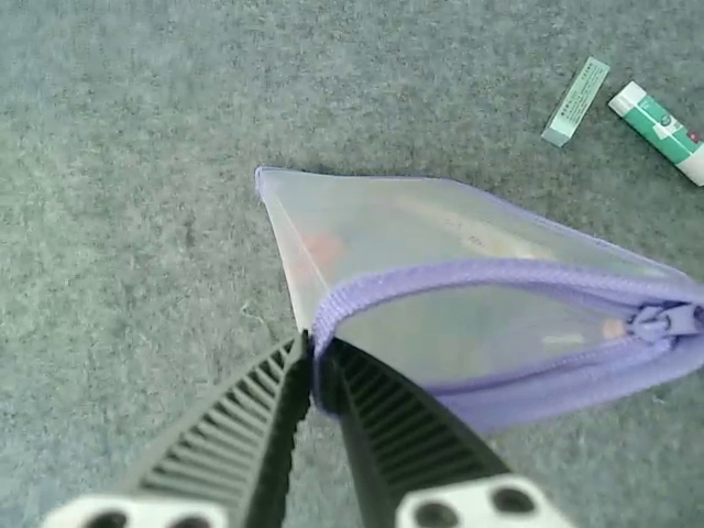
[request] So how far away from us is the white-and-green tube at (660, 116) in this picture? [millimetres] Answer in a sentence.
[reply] The camera is separated from the white-and-green tube at (660, 116) by 328 millimetres.
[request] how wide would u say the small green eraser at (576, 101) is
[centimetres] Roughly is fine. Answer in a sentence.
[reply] The width across the small green eraser at (576, 101) works out to 2 centimetres.
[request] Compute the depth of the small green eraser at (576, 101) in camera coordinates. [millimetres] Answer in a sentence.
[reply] From where the picture was taken, the small green eraser at (576, 101) is about 333 millimetres away.
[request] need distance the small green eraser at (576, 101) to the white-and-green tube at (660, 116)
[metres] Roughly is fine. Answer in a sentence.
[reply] The Euclidean distance from the small green eraser at (576, 101) to the white-and-green tube at (660, 116) measures 0.05 metres.
